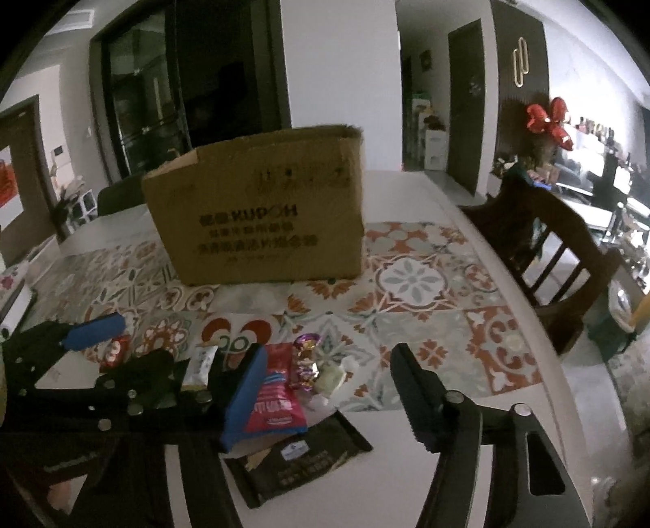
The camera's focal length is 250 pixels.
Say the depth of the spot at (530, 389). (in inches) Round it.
About 6 in

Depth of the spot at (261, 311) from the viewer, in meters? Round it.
About 0.25 m

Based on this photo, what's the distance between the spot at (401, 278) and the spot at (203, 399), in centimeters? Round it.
About 24 cm

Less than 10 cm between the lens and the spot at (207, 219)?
No

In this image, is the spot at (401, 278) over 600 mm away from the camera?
No

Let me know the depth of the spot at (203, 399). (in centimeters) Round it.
About 7 cm

